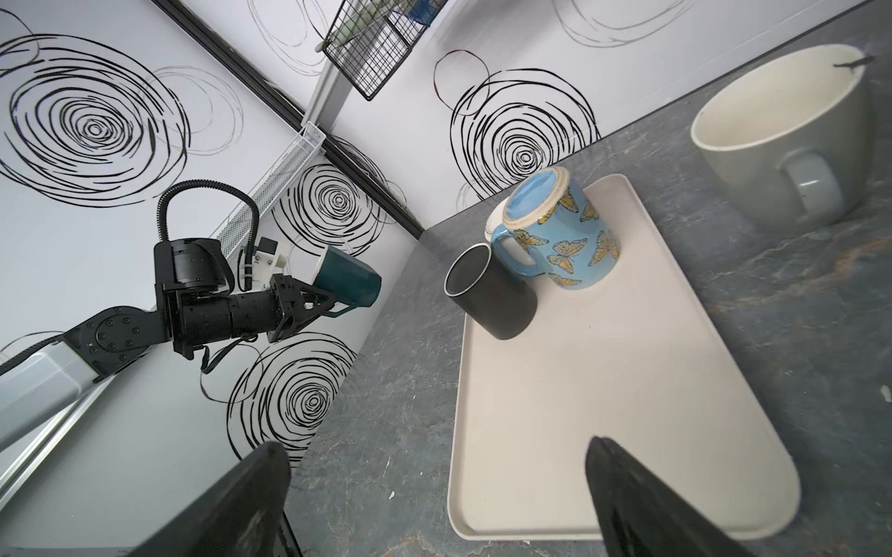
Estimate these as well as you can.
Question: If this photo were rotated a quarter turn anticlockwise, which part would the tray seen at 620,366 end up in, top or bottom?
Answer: Top.

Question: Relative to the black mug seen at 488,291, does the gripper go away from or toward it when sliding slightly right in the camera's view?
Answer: Toward.

